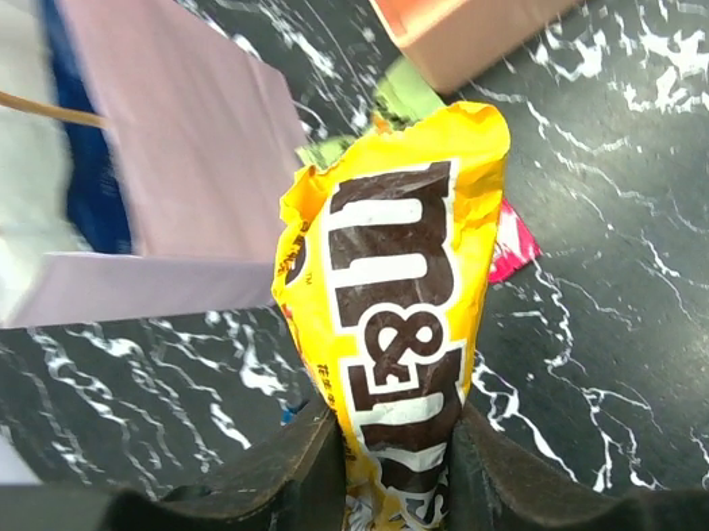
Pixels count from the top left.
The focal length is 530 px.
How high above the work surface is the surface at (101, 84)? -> It's 0.198 m up.
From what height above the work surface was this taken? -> It's 0.352 m up.
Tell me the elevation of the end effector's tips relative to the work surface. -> The tips are 0.214 m up.
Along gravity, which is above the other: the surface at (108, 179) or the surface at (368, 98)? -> It's the surface at (108, 179).
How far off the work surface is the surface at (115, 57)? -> It's 0.184 m up.
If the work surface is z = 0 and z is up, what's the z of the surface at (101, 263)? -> It's 0.189 m up.
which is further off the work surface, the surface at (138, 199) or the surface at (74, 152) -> The surface at (138, 199) is higher.
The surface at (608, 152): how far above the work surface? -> Its height is 0.000 m.
